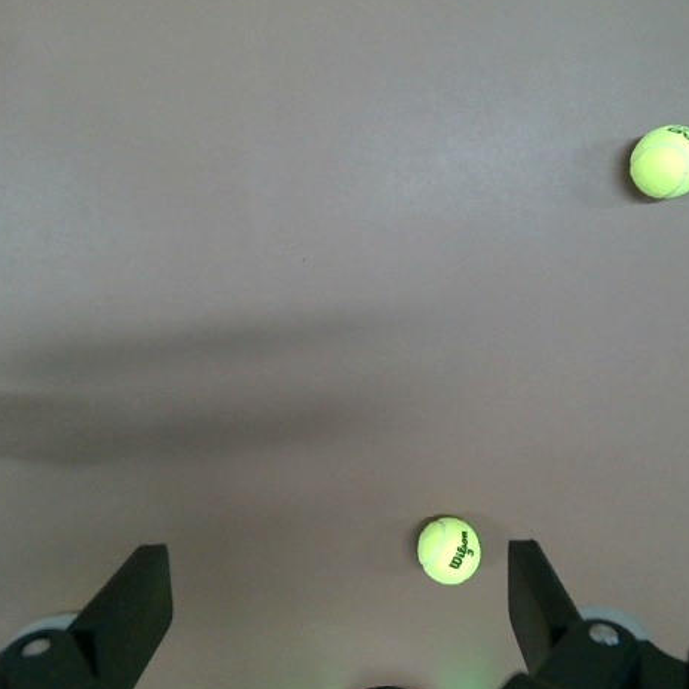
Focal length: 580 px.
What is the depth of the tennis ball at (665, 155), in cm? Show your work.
Physical size ~ 6.3 cm
Endpoints: (653, 131), (684, 192)
Size in pixels = sqrt((684 - 653)**2 + (192 - 131)**2) = 68 px
Distance = focal length * physical size / size in pixels = 580 * 6.3 / 68 = 53.7 cm
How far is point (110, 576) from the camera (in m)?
0.680
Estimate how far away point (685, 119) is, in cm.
56.4
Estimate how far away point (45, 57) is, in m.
0.566
